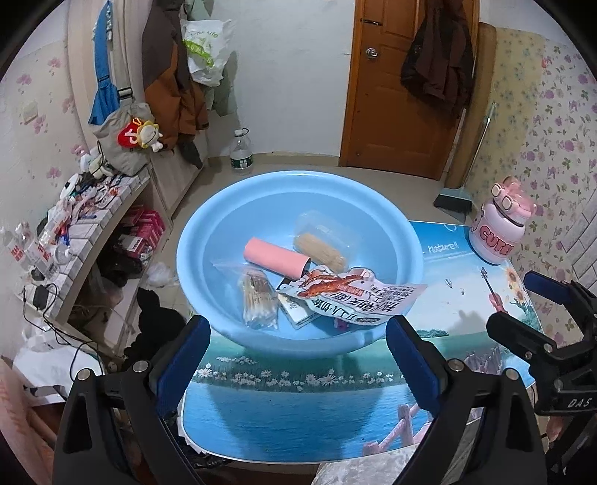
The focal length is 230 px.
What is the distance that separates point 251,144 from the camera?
4.943ft

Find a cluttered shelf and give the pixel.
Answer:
(85, 224)

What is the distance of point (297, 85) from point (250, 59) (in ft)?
1.161

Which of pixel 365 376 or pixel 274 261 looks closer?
pixel 365 376

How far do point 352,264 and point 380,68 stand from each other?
4.758ft

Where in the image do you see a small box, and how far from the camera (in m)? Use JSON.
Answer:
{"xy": [296, 312], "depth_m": 0.243}

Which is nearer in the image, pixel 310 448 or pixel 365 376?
pixel 310 448

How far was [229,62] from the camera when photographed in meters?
1.024

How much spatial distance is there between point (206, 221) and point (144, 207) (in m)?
1.007

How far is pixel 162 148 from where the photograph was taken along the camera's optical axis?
727 millimetres

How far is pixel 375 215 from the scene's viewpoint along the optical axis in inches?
11.00

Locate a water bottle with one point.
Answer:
(242, 152)

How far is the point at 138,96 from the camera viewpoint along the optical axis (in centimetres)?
58.7

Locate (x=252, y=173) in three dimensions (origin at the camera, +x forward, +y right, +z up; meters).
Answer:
(1.511, -0.321, 0.552)

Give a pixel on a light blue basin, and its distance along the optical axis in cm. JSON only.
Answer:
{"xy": [201, 230], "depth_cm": 24.2}

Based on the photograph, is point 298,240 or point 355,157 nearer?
point 298,240

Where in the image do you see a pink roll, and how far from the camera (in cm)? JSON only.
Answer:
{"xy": [274, 257], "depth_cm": 28.9}

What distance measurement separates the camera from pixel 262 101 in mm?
1259

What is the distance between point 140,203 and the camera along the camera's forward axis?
3.097ft

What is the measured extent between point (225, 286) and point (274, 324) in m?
0.068

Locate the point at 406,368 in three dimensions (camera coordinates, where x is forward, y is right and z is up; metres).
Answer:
(0.080, 0.046, -0.049)

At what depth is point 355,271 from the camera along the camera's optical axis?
0.275 m

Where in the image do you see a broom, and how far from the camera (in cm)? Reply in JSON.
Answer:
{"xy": [457, 193], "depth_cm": 124.8}
